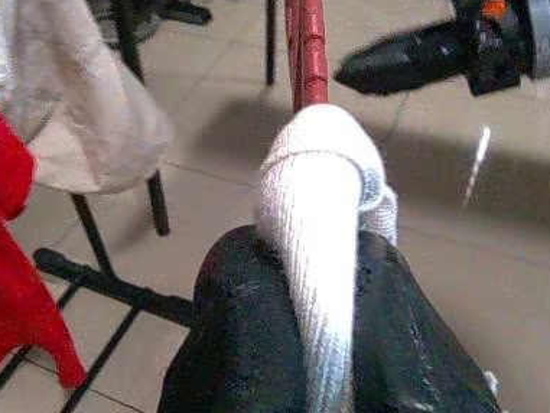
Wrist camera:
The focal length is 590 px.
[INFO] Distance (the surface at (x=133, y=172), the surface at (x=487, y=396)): 77.8 cm.
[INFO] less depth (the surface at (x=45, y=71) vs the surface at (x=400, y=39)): The surface at (x=400, y=39).
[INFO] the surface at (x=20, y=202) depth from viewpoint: 55.4 cm.
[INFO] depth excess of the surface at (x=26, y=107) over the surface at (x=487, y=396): 65.0 cm.
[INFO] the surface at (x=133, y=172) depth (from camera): 80.6 cm.
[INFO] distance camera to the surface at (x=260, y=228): 7.6 cm.
